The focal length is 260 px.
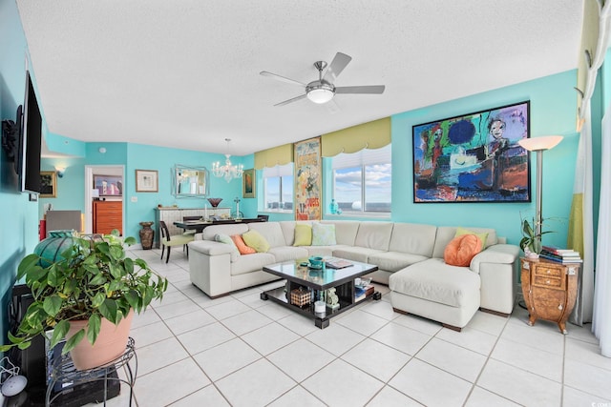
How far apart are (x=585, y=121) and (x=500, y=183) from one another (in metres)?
0.97

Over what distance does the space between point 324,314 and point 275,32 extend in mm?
2515

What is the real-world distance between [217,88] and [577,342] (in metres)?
4.32

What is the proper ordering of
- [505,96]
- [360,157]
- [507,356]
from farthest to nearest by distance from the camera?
[360,157] > [505,96] > [507,356]

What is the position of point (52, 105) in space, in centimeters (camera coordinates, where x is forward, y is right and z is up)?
(382, -368, 143)

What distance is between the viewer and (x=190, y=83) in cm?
312

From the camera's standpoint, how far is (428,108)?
396 centimetres

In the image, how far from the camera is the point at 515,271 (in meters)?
2.70

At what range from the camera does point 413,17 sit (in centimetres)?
202

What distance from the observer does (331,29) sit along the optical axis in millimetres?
2131

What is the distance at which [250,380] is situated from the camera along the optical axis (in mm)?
1704

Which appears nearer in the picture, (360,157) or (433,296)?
(433,296)

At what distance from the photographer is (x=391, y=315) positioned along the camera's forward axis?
8.72 feet

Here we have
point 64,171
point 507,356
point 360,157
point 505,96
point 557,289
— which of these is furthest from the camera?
point 64,171

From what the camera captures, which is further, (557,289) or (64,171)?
(64,171)

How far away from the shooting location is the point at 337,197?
5547 mm

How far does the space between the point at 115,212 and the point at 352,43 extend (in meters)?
8.48

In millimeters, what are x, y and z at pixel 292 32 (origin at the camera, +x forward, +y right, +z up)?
(2182, -107, 1421)

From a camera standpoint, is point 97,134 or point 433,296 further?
point 97,134

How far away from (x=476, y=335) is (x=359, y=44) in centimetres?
276

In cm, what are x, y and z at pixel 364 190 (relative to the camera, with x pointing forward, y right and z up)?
(510, 114, 26)

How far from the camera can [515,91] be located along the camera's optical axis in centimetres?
322

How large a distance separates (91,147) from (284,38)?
244 inches
